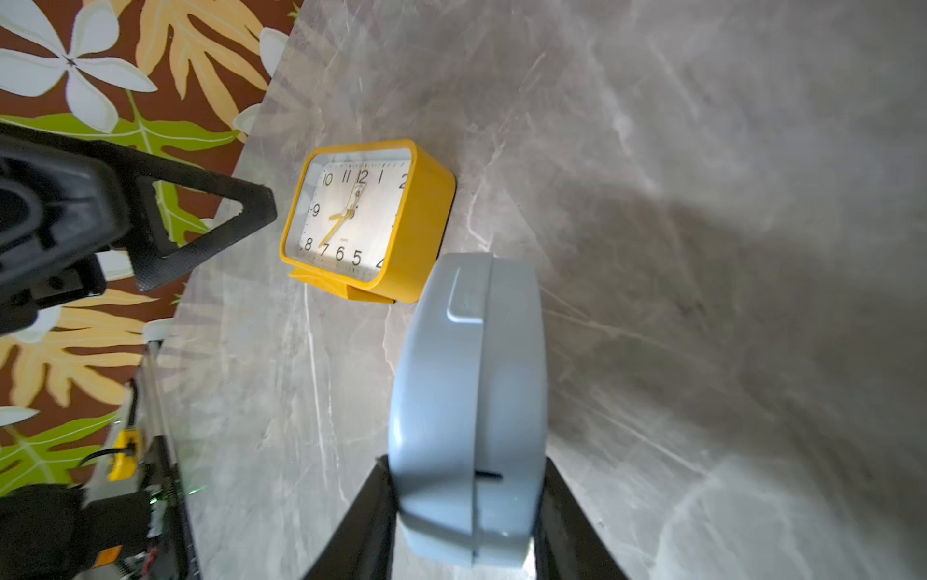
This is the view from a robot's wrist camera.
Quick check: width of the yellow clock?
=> roughly 4.1 inches
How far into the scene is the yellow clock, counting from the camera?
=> roughly 9.6 inches
